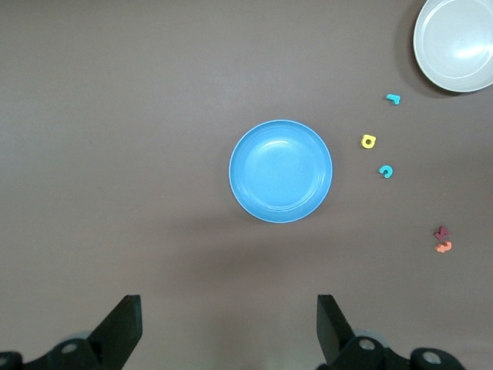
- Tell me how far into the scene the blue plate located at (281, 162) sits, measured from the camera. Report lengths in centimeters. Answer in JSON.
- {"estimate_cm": 58.2}
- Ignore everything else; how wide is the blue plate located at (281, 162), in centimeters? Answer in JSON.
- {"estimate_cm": 19.7}
